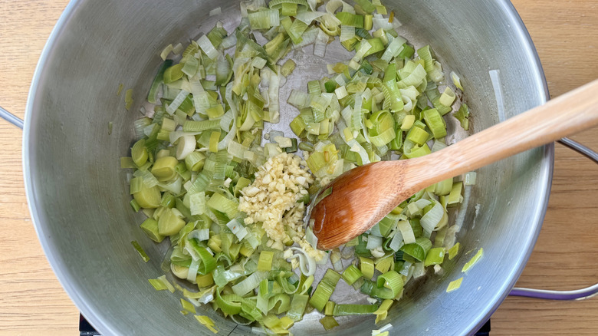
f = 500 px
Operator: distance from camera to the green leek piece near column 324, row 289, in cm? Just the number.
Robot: 32.5
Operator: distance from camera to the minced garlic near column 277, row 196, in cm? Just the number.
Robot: 31.3
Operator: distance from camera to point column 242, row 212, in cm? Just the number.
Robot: 32.0
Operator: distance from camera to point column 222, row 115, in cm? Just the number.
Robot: 33.1
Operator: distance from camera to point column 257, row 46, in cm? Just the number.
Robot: 34.0
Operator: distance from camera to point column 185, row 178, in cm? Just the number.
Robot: 32.7
